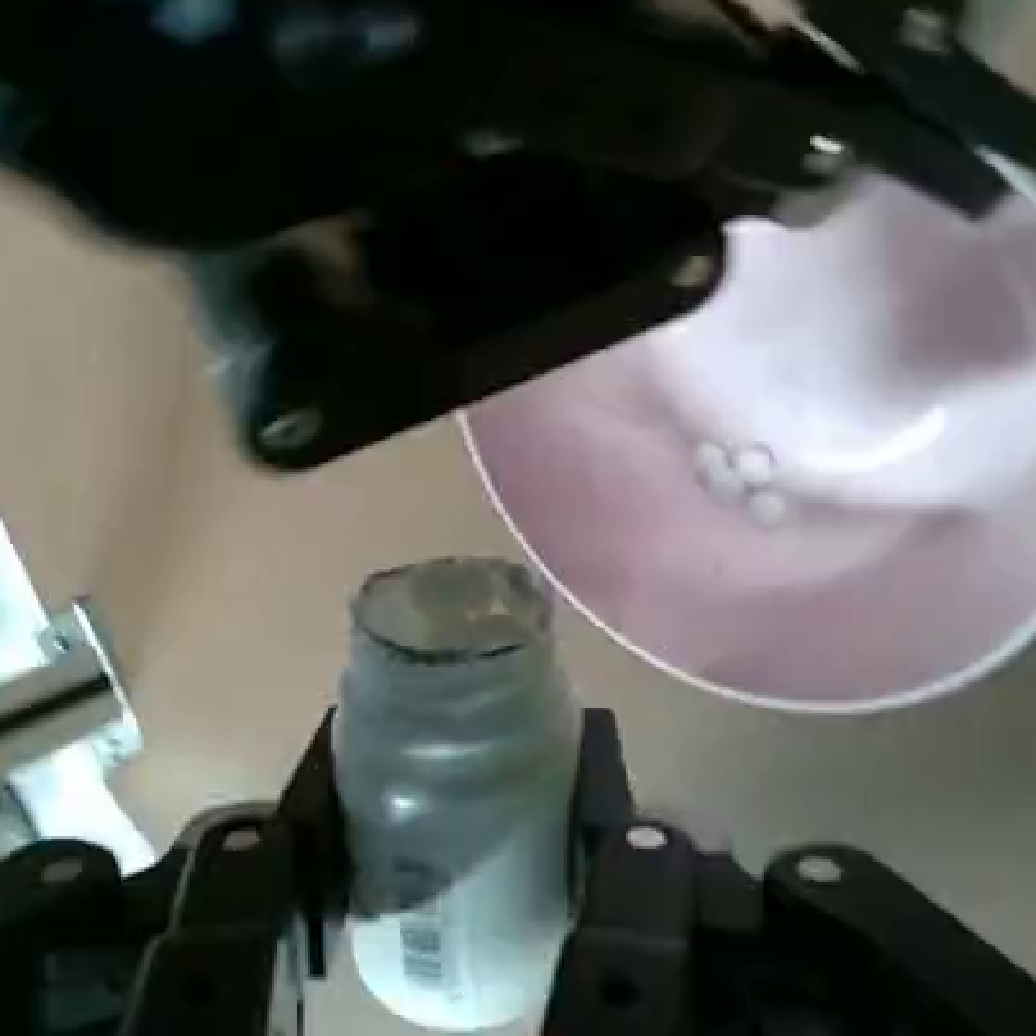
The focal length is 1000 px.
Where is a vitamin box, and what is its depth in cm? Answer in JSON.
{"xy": [444, 796], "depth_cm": 11.6}
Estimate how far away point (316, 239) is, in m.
0.103
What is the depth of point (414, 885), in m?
0.119
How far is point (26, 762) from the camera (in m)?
0.429
